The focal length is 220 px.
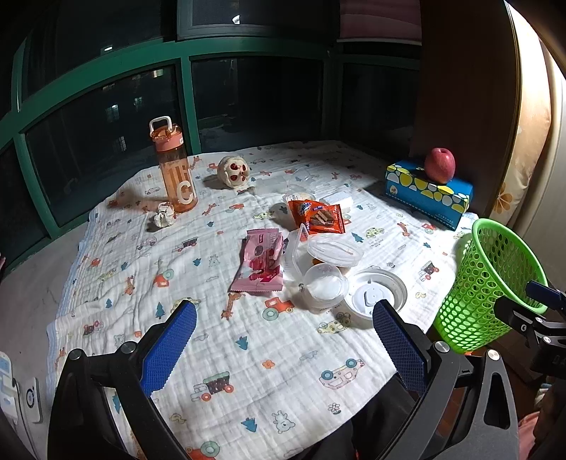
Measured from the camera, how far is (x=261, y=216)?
1.529ft

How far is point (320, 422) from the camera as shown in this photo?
16.8 cm

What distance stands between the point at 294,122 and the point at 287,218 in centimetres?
57.4

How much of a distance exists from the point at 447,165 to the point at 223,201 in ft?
1.78

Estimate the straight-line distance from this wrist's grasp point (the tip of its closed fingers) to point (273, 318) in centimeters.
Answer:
16.5

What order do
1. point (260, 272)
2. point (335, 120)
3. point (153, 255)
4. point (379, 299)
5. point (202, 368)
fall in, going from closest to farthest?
point (202, 368)
point (379, 299)
point (260, 272)
point (153, 255)
point (335, 120)

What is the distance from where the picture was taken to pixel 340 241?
0.40 m

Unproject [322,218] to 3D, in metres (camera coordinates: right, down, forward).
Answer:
(0.077, -0.044, 0.416)

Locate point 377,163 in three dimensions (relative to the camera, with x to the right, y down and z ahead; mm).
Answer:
(355, -289, 723)

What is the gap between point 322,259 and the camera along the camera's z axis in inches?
12.31

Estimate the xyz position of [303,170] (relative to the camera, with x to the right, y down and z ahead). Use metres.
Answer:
(0.067, -0.223, 0.661)

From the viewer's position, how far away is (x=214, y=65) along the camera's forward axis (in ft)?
1.69

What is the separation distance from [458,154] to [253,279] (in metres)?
0.61

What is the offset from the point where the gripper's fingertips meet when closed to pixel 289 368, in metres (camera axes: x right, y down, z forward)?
(0.009, 0.114, 0.093)

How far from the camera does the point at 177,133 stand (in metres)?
0.39

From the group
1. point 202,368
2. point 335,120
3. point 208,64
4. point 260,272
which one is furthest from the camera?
point 335,120

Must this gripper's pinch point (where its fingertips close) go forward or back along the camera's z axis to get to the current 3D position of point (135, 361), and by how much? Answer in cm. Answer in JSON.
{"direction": "back", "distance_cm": 7.3}

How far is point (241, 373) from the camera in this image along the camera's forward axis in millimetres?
220

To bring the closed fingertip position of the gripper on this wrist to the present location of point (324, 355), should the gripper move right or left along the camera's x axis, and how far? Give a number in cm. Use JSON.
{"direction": "right", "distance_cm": 5.0}

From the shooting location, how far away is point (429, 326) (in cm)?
23.9

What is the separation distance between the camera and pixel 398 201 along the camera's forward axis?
19.80 inches

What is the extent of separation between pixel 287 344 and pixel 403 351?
0.657 ft

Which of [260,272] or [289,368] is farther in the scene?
[260,272]

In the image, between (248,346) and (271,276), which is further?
(271,276)

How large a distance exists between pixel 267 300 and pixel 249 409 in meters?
0.16

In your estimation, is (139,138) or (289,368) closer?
(289,368)

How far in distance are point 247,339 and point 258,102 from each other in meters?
0.77
